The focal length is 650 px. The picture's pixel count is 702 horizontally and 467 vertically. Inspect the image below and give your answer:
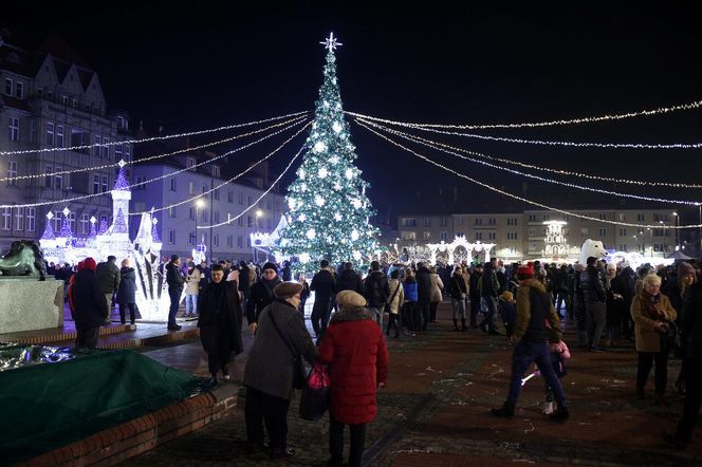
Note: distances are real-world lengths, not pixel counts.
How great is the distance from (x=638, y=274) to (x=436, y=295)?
5.65 metres

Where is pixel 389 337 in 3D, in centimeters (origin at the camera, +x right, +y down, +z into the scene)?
(100, 270, 1694)

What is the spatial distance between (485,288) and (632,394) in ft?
25.9

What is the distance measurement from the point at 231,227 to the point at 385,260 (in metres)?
34.9

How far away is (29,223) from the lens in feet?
157

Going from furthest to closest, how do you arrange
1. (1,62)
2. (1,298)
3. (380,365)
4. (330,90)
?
(1,62) > (330,90) > (1,298) > (380,365)

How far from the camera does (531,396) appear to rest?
9.25 m

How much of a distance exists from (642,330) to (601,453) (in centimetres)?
311

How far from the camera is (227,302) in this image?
8438 millimetres

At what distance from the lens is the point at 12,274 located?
13.4 meters

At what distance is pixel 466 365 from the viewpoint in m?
12.1

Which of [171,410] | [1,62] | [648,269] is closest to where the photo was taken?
[171,410]

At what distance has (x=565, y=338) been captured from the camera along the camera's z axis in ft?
54.0

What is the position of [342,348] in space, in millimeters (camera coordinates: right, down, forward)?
(-76, 974, 5539)

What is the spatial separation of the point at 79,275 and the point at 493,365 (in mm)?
7354

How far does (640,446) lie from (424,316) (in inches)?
468

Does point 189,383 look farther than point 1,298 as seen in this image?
No

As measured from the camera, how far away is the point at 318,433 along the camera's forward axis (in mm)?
7285

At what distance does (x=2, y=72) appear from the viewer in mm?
46000

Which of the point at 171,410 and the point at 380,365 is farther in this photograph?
the point at 171,410

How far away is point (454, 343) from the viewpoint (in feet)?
50.5

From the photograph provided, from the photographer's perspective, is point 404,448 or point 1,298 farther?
point 1,298

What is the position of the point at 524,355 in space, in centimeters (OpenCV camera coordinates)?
(208, 146, 781)
